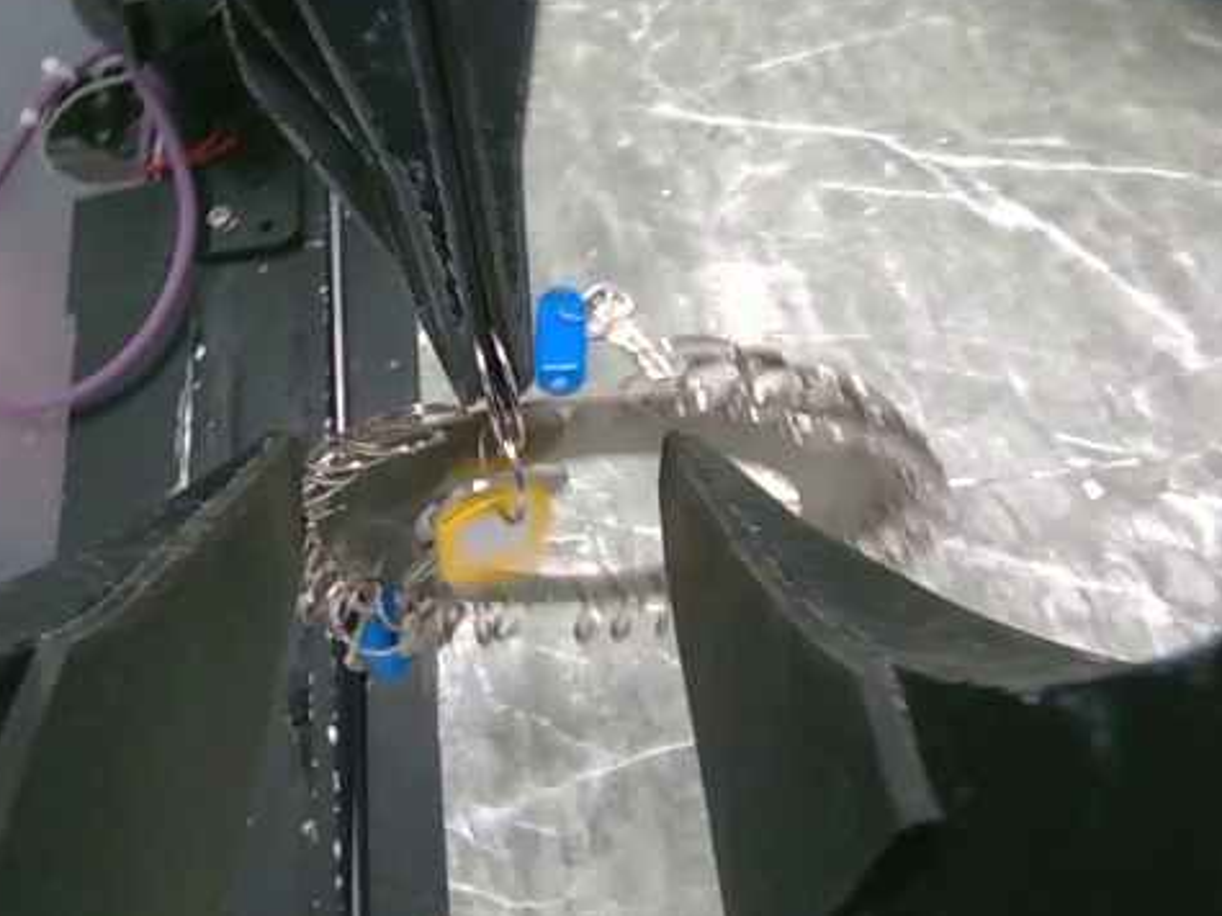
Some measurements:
Query: If the arm drove the camera straight at either of the blue key at [559, 320] or the yellow key at [484, 546] at the same speed, which would leave less time to stop before impact?
Result: the yellow key
Query: If a photographer sorted just the yellow key at [484, 546] and the blue key at [559, 320] into near and far layers, would the yellow key at [484, 546] go in the foreground or the background?
Result: the foreground
